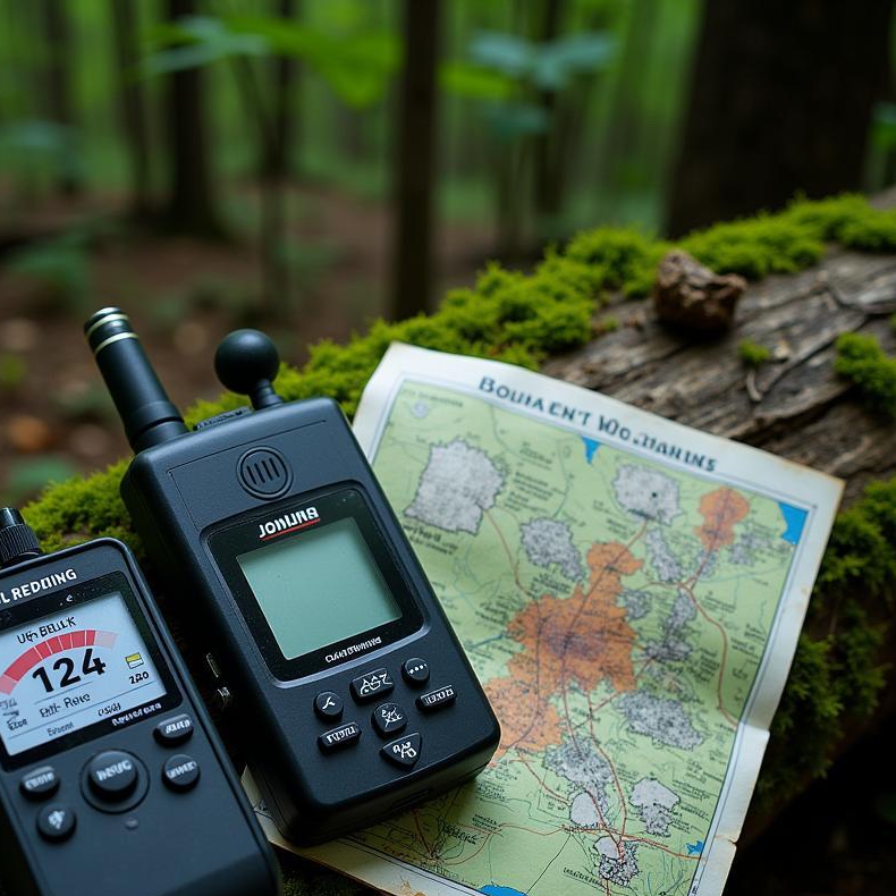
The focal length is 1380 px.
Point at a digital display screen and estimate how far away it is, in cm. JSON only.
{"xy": [64, 672], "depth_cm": 40.1}
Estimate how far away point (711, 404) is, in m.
0.542
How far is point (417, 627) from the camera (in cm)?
43.5
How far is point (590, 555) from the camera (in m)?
0.499
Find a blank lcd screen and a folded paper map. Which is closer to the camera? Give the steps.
Blank lcd screen: at (318, 586), depth ≈ 43.4 cm
Folded paper map: at (588, 660), depth ≈ 48.2 cm
Depths: 43.4 < 48.2
Answer: blank lcd screen
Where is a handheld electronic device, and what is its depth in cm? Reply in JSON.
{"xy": [299, 590], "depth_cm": 43.2}
